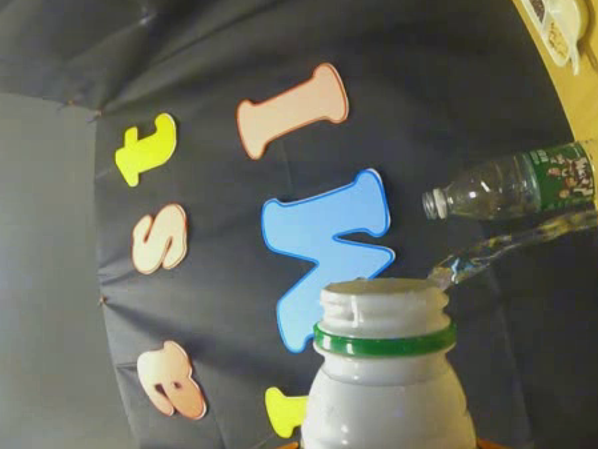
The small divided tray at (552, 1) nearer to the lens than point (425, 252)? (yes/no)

Yes

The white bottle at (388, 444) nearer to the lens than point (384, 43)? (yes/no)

Yes

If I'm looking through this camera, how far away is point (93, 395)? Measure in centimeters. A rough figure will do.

122 cm

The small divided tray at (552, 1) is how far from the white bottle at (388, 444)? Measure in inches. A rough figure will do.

23 in

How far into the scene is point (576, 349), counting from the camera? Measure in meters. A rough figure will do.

0.61 m

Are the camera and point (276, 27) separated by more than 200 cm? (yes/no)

No

